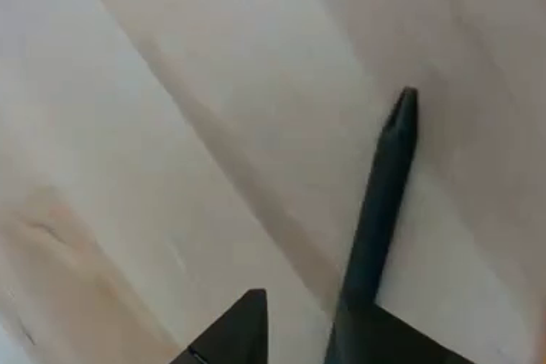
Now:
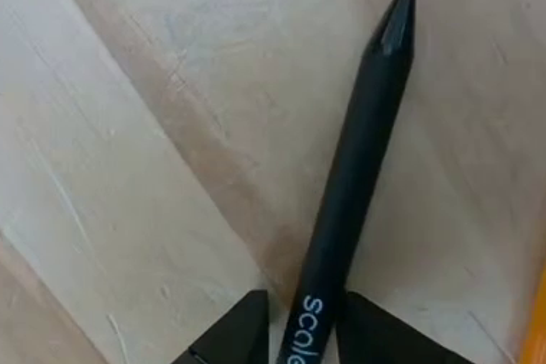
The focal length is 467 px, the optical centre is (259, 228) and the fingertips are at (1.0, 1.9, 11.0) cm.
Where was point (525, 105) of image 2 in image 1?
[536, 187]
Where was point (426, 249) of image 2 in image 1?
[454, 296]
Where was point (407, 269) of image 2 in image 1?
[439, 311]
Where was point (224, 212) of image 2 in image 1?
[298, 271]
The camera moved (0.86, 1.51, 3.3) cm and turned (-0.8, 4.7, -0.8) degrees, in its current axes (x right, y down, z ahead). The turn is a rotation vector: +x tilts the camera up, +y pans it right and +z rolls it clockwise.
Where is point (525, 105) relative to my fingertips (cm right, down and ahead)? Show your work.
Same point in image 1: (536, 187)
Lens distortion: small
Without the rotation = (536, 187) rotated by (0.8, -4.7, 0.8) degrees = (487, 186)
Disparity in y = 186 − 105 = 81 px
Pixels from centre = 186 − 228 = -42 px
Depth = (focal length × move down − pixels from centre × move ahead) / disparity = (467 × 1.51 − (-42) × 3.3) / 81 = (705.17 − (-138.6)) / 81 = 843.77 / 81 = 10.4 cm
Right of the camera = (x − centre x) × depth / focal length = (525 − 259) × 10.4 / 467 = 5.9 cm
Down from the camera = (y − centre y) × depth / focal length = (105 − 228) × 10.4 / 467 = -2.7 cm
From the fingertips = (right, down, depth) − fingertips = (5.9, -2.7, 10.4) − (1.0, 1.9, 11.0) = (4.9, -4.6, -0.6) cm
Between the fingers? no
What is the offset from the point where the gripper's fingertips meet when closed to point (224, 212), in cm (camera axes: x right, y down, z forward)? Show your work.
Same point in image 1: (298, 271)
Lens distortion: small
Without the rotation = (298, 271) rotated by (0.8, -4.7, 0.8) degrees = (259, 265)
Disparity in y = 265 − 212 = 53 px
Pixels from centre = 265 − 228 = 37 px
Depth = (focal length × move down − pixels from centre × move ahead) / disparity = (467 × 1.51 − 37 × 3.3) / 53 = (705.17 − 122.1) / 53 = 583.07 / 53 = 11.0 cm
Right of the camera = (x − centre x) × depth / focal length = (224 − 259) × 11.0 / 467 = -0.8 cm
Down from the camera = (y − centre y) × depth / focal length = (212 − 228) × 11.0 / 467 = -0.4 cm
From the fingertips = (right, down, depth) − fingertips = (-0.8, -0.4, 11.0) − (1.0, 1.9, 11.0) = (-1.8, -2.3, 0.0) cm
Between the fingers? no
